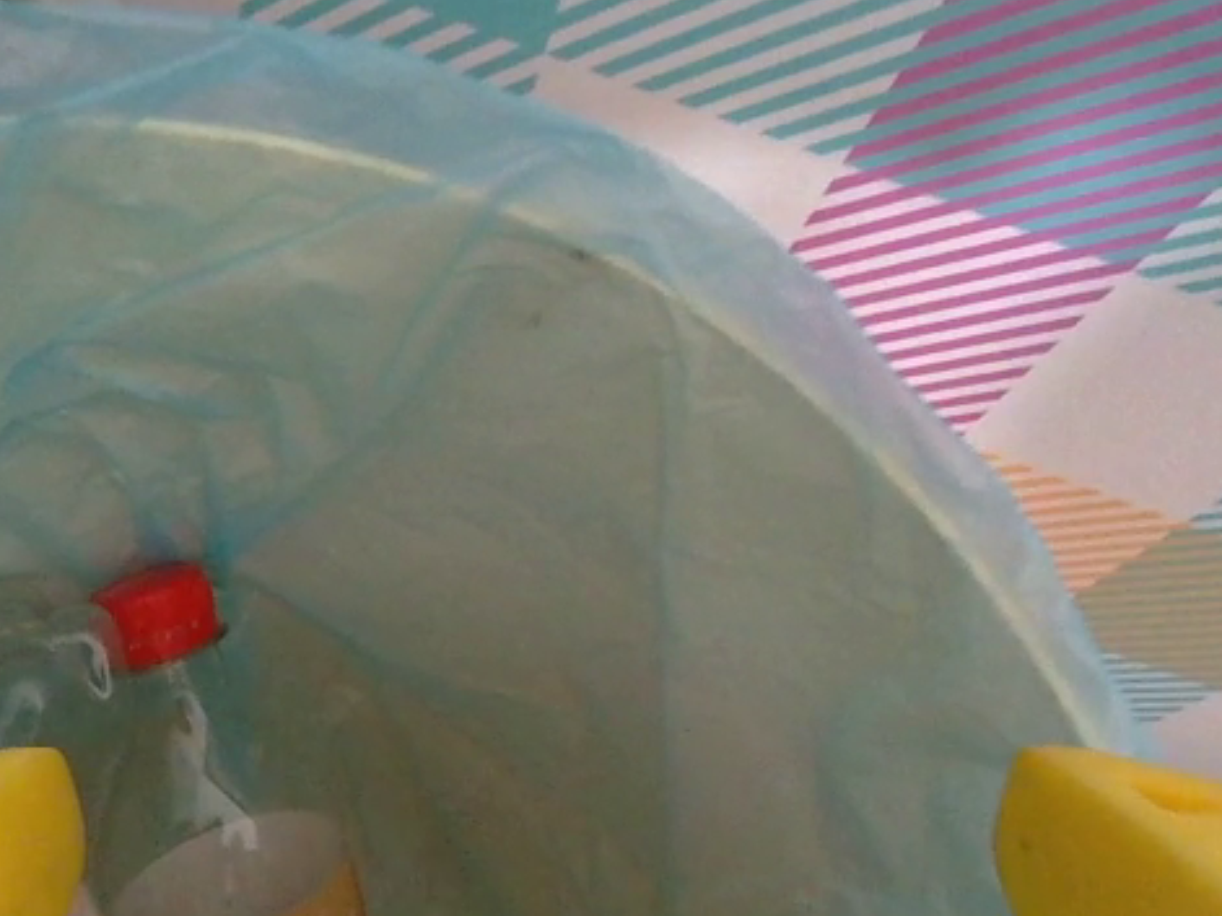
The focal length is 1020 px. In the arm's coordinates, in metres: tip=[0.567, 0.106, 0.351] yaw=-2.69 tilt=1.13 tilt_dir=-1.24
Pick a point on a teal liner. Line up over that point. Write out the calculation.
Teal liner: pixel (494, 315)
Spot straight below the gripper: (486, 867)
Error right in the image ≈ 0.003 m
Error up in the image ≈ 0.098 m
Image right, in the arm's axes = (cos(yaw), sin(yaw)) = (cos(-2.69), sin(-2.69)) = (-0.900, -0.436)
Image up, in the arm's axes = (-sin(yaw), cos(yaw)) = (0.436, -0.900)
Move = error right × image right + error up × image up = 0.003 × (-0.900, -0.436) + 0.098 × (0.436, -0.900) = (0.040, -0.090) m
Target = tip + move = (0.567, 0.106) + (0.040, -0.090) = (0.607, 0.016) m
Length of the move = √(0.040² + (-0.090)²) = 0.098 m
Lined up already (within 0.02 m)? 0.098 ≥ 0.02, so no
